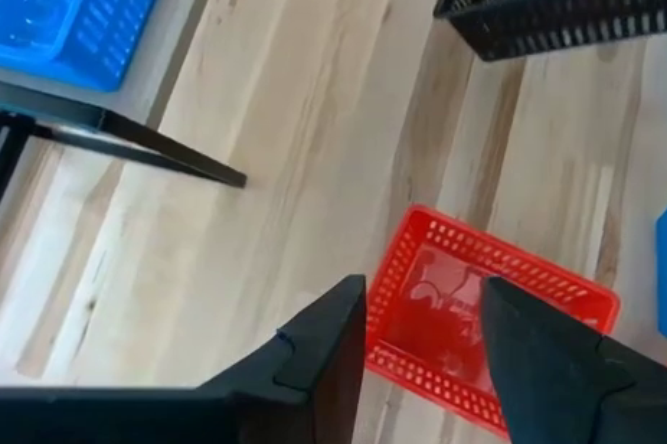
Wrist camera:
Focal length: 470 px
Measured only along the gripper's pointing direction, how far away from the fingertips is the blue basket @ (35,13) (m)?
0.18 metres.
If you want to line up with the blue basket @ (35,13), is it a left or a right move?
Left.
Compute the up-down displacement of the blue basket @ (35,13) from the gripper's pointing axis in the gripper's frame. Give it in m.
Up 0.07 metres.
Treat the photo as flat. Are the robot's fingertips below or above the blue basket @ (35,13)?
Below.
